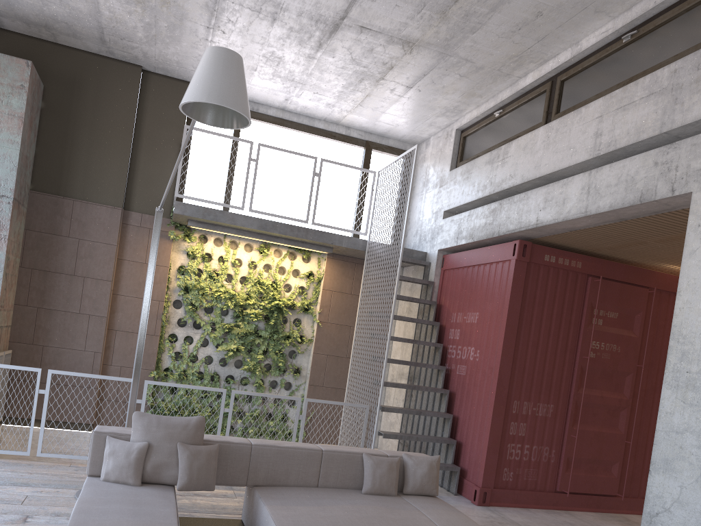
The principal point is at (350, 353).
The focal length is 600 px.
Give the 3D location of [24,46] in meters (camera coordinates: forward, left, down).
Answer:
(7.85, 4.26, -4.01)

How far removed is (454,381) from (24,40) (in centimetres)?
718

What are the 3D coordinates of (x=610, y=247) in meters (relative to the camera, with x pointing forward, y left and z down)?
(6.87, -2.98, -1.21)

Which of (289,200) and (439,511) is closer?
(439,511)

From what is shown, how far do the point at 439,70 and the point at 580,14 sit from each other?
188cm

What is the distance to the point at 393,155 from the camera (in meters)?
9.80

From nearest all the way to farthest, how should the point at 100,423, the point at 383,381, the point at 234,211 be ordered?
1. the point at 383,381
2. the point at 100,423
3. the point at 234,211

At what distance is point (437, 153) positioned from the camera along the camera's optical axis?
909 cm

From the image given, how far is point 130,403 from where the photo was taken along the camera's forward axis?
5.61m

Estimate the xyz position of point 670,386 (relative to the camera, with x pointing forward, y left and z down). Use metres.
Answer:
(4.49, -2.40, 0.25)

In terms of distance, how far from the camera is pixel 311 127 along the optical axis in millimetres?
9351

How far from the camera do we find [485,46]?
6.48 m

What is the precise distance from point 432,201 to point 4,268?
5.84 meters

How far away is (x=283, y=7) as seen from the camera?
6.29m

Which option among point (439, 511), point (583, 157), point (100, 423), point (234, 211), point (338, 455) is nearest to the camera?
point (439, 511)

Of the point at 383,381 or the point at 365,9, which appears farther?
the point at 383,381

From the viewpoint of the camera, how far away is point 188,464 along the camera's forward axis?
15.0 ft

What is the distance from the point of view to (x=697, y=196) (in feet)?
14.7

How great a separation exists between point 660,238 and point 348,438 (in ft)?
14.8

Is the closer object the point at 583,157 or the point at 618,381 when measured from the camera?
the point at 583,157

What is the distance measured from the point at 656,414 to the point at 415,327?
11.3ft

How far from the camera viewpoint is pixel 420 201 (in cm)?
948

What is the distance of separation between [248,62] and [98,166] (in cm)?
249
